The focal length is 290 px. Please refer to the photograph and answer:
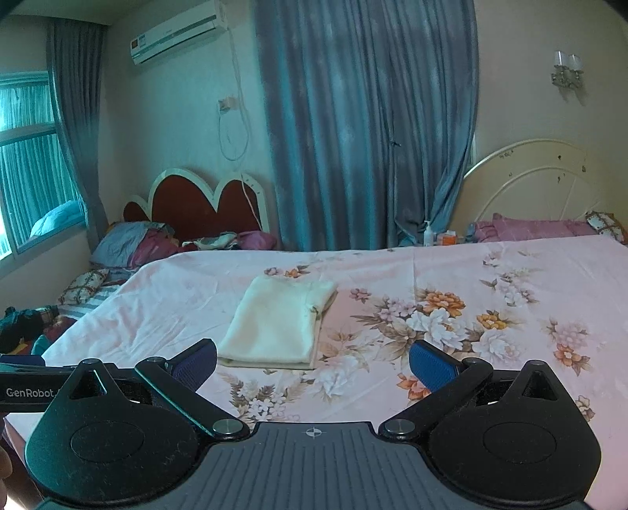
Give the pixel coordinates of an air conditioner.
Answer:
(179, 31)

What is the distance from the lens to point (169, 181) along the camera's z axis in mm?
2049

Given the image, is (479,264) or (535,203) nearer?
(479,264)

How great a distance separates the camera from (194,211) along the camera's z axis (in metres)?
2.11

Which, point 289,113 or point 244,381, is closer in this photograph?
point 244,381

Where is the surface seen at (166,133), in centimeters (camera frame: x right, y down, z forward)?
(-117.7, -110.5, 194.4)

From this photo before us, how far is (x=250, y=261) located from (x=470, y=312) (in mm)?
643

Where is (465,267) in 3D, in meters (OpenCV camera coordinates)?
(0.413, -0.011, 0.719)

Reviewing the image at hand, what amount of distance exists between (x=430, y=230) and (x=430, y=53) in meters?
1.18

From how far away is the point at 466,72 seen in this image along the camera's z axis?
4.476ft

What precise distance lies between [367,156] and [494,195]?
0.91m

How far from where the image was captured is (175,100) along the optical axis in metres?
1.82

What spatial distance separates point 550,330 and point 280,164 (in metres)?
1.77

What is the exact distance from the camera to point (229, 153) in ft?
6.33

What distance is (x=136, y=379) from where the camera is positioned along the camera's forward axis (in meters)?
0.07

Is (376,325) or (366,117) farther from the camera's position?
(366,117)

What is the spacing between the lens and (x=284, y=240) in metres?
2.06

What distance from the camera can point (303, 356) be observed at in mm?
473
